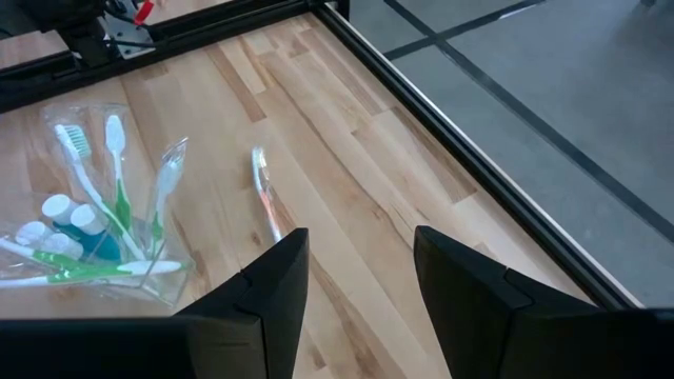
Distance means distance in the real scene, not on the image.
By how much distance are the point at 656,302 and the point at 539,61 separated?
1.288m

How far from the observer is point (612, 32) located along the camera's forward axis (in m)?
2.020

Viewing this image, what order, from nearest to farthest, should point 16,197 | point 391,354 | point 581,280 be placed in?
1. point 391,354
2. point 581,280
3. point 16,197

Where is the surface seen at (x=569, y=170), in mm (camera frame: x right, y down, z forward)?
(1025, -74, 1489)

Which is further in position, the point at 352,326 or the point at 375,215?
the point at 375,215

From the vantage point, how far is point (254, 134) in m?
0.478

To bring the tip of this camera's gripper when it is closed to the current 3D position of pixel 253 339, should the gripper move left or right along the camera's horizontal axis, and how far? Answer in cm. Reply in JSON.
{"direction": "left", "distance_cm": 2.3}

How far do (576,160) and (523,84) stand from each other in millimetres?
494

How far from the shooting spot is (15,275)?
1.206 feet

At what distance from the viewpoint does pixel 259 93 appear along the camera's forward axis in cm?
52.0

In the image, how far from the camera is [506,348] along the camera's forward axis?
6.5 centimetres

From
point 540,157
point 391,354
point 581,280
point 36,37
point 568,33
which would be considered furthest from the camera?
point 568,33

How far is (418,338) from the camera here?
1.117ft

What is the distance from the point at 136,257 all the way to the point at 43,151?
0.276 metres

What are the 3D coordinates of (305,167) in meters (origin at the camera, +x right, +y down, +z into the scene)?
(-0.037, -0.025, 0.448)

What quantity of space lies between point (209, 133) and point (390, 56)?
1605 millimetres

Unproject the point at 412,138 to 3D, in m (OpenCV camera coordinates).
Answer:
(0.108, -0.067, 0.476)

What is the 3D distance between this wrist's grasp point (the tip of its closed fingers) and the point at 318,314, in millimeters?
269

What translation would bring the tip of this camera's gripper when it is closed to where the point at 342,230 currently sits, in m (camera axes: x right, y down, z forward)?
(-0.001, 0.032, 0.294)

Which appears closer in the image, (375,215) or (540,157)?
(375,215)

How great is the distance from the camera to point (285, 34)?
59.9cm

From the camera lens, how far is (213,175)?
44.0cm

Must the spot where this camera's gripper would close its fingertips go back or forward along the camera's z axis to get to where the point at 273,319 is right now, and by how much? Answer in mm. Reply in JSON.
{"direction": "back", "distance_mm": 44}

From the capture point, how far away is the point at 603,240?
1.314 m

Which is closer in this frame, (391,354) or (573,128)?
(391,354)

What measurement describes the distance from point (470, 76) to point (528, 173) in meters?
0.621

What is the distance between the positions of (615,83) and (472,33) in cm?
78.9
